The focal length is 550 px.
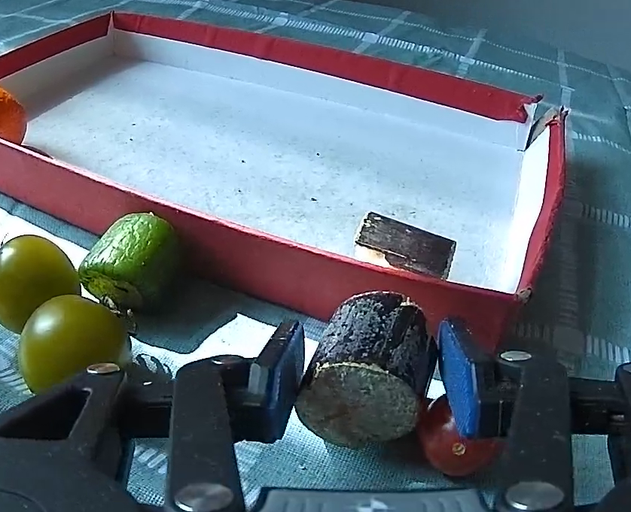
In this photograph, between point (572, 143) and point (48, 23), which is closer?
point (572, 143)

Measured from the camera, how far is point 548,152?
27.4 cm

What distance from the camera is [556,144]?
0.879 feet

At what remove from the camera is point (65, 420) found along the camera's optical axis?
8.2 cm

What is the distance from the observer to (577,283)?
8.91 inches

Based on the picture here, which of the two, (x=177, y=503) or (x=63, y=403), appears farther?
(x=63, y=403)

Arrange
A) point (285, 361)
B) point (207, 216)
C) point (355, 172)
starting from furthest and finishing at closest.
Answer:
point (355, 172)
point (207, 216)
point (285, 361)

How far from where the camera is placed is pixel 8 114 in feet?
0.798

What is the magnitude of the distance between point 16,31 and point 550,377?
51.8 centimetres

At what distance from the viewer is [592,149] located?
33.6 cm

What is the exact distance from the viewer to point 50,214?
0.754 ft

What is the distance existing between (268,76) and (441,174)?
13.7 centimetres

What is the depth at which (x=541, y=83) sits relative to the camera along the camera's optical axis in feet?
1.417

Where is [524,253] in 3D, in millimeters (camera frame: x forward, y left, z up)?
(210, -81, 0)

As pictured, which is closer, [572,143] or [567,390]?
[567,390]

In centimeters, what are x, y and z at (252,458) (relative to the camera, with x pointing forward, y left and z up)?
(15.5, 1.9, -5.8)

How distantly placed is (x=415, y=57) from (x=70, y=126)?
291mm

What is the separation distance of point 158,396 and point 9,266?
105 millimetres

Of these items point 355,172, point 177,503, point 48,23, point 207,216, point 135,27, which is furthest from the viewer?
point 48,23

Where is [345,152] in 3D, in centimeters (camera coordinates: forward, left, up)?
(29.9, -1.6, 5.6)

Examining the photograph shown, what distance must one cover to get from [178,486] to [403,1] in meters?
1.241

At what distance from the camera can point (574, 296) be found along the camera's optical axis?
21.9cm

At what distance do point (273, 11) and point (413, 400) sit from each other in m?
0.464
